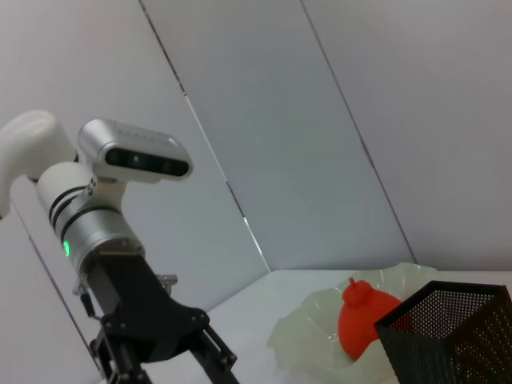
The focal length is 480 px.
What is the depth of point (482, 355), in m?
0.327
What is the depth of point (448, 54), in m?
0.577
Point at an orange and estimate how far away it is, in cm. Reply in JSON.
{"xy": [363, 320], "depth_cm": 53.5}
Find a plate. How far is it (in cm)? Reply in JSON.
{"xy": [304, 337], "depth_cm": 60.5}
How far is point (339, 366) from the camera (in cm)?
55.7
